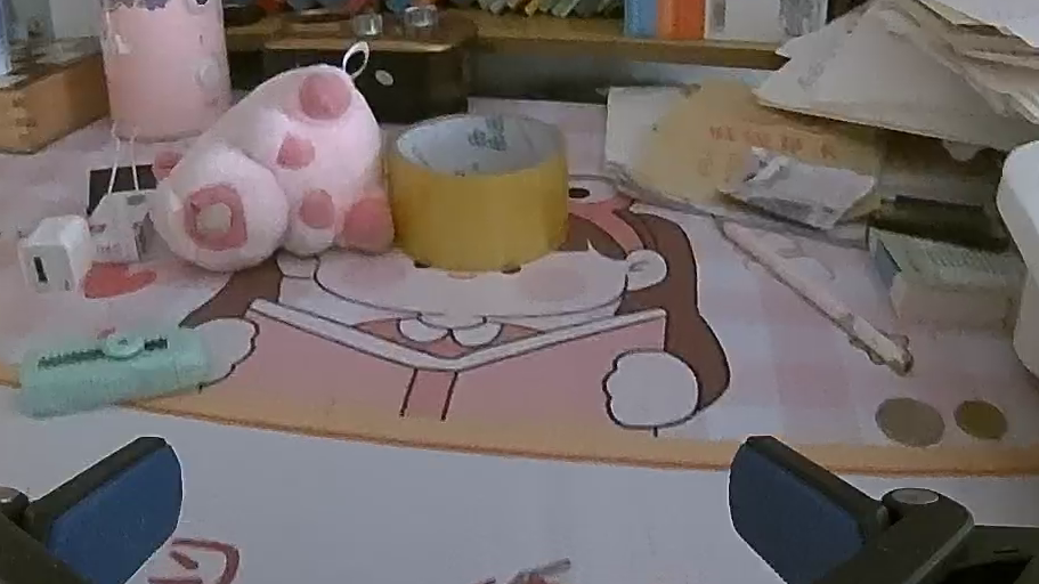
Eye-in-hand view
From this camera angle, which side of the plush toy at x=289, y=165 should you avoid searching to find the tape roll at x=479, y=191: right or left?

left

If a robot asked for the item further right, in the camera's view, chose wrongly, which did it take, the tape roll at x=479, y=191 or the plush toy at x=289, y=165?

the plush toy

